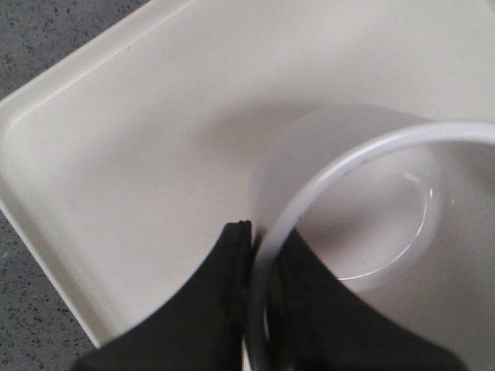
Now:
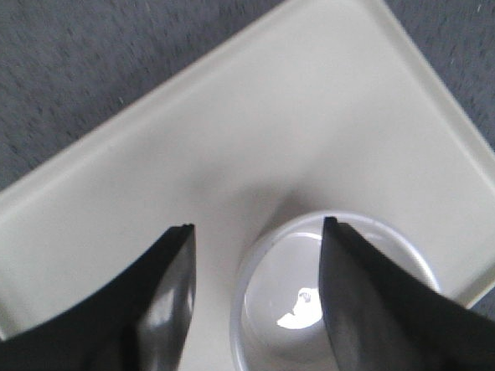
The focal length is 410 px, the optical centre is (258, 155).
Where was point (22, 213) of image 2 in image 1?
[41, 115]
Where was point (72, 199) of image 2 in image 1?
[91, 102]
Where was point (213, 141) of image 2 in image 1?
[238, 42]
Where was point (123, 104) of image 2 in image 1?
[141, 2]
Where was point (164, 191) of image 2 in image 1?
[186, 95]
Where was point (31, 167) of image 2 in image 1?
[48, 68]
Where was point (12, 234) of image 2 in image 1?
[32, 137]
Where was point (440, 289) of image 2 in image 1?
hidden
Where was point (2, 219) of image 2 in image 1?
[21, 121]
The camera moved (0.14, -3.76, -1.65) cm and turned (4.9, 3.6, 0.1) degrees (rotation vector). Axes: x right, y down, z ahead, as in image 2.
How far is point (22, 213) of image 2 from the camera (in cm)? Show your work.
In image 1: (41, 115)
Lens distortion: small
With the camera's turn undone = (41, 115) rotated by (-4.9, -3.6, -0.1) degrees = (8, 150)
Shift in y = 150 - 213 = -63 px
Pixels from centre = 150 - 155 = -5 px
Depth = (focal length * move down - pixels from centre * move ahead) / shift = (410 * (-3.76) - (-5) * (-1.65)) / (-63) = (-1541.6 - 8.25) / (-63) = -1549.85 / (-63) = 24.6 cm
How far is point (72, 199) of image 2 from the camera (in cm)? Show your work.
In image 1: (91, 102)
Lens distortion: small
With the camera's turn undone = (91, 102) rotated by (-4.9, -3.6, -0.1) degrees = (61, 137)
Shift in y = 137 - 199 = -62 px
Pixels from centre = 137 - 155 = -18 px
Depth = (focal length * move down - pixels from centre * move ahead) / shift = (410 * (-3.76) - (-18) * (-1.65)) / (-62) = (-1541.6 - 29.7) / (-62) = -1571.3 / (-62) = 25.3 cm
